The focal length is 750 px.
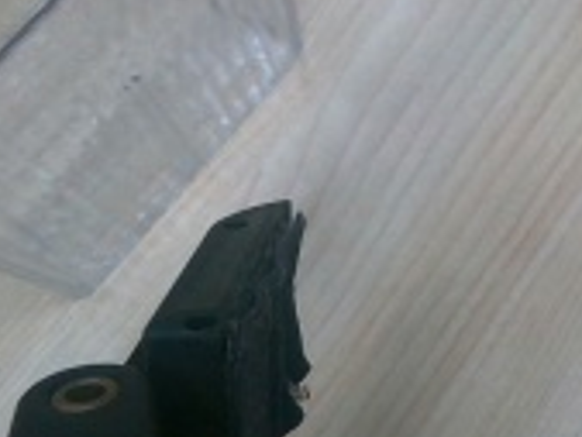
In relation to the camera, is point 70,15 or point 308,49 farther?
point 308,49

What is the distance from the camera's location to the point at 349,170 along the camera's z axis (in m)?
0.21

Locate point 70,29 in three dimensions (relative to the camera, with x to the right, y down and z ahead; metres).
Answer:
(-0.039, -0.034, 0.143)

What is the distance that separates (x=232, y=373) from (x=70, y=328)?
0.14 meters

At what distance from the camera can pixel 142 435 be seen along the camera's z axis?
67mm

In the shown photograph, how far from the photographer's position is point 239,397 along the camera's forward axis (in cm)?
7.8

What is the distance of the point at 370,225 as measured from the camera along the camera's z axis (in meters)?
0.20

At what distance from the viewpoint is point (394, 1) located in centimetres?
22.2

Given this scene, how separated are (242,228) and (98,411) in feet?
0.12

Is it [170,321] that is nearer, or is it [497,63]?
[170,321]

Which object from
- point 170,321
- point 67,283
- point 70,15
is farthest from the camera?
point 67,283

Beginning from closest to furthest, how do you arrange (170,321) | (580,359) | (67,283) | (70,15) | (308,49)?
(170,321)
(70,15)
(580,359)
(67,283)
(308,49)

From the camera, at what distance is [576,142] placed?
197 millimetres

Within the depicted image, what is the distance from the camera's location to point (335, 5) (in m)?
0.23

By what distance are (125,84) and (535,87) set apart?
0.363 feet

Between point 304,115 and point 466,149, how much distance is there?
4.7cm

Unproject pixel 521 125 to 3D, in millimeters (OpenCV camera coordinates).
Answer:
(64, -26, 202)

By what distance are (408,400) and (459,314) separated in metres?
0.03

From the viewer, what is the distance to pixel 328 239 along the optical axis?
0.20m

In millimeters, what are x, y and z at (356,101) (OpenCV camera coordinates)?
(19, -33, 214)

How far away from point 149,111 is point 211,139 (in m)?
0.03

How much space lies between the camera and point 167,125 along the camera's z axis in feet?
0.61

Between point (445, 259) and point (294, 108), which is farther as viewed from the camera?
point (294, 108)
